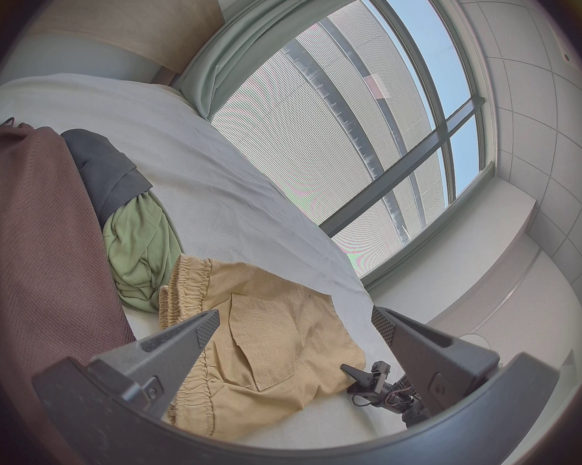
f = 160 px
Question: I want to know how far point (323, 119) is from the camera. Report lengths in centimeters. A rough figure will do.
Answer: It's about 98 centimeters away.

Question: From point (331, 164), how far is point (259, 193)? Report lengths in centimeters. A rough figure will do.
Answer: Close to 79 centimeters.

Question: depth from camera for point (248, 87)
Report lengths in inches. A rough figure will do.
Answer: 30 inches from the camera.

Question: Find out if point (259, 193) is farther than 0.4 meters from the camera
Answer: yes

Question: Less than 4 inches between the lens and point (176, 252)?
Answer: no

